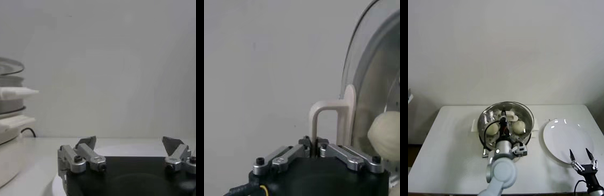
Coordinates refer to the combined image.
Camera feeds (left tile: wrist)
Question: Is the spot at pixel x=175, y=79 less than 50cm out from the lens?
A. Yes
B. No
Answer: B

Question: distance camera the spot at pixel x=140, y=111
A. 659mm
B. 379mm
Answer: A

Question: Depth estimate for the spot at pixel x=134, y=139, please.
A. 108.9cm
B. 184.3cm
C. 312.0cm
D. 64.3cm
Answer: D

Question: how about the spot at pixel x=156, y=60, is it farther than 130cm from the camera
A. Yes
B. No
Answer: B

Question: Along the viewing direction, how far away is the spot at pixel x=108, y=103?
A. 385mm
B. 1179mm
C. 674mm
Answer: C

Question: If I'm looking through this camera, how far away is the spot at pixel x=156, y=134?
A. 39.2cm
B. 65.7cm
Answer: B

